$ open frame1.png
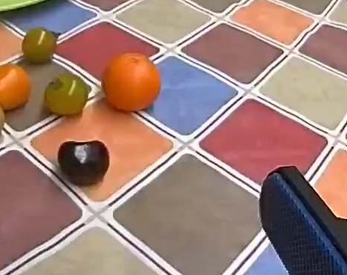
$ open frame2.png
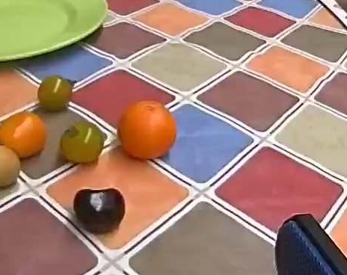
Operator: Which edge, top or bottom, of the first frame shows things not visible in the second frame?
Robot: bottom
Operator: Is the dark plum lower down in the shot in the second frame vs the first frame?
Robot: yes
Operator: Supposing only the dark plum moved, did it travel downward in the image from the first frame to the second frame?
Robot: yes
